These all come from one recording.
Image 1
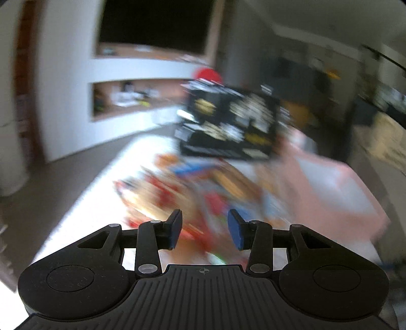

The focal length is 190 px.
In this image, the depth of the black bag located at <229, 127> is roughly 1.3 feet.
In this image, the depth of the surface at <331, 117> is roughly 10.8 feet.
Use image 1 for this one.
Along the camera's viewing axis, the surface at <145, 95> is 6.8 feet out.
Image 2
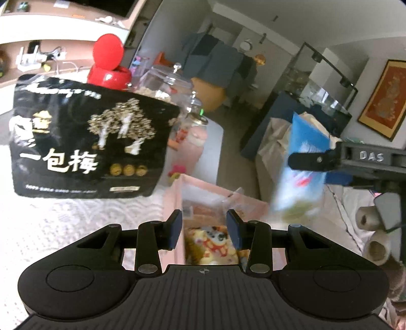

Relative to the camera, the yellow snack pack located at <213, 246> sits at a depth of 0.8 feet.
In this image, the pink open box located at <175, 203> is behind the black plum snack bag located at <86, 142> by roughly 0.2 feet.
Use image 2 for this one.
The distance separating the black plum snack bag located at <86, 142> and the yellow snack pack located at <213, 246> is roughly 0.7 feet.
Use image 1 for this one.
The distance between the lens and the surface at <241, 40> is 9.1 feet.
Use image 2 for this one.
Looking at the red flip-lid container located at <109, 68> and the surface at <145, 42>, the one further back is the surface at <145, 42>.
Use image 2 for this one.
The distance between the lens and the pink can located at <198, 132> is 2.0 feet.
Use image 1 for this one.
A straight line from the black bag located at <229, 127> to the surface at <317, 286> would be 1.2 feet long.
